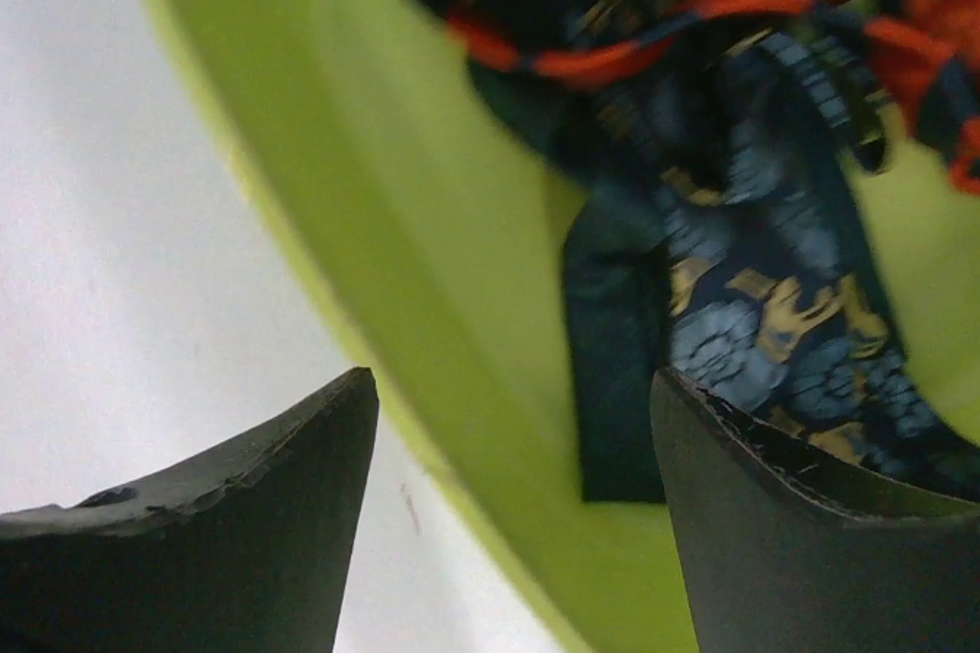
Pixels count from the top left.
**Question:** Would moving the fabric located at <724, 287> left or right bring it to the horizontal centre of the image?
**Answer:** left

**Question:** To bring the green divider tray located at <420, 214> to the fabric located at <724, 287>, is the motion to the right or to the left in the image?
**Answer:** right

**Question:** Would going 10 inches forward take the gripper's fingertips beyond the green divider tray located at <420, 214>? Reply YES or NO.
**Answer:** YES

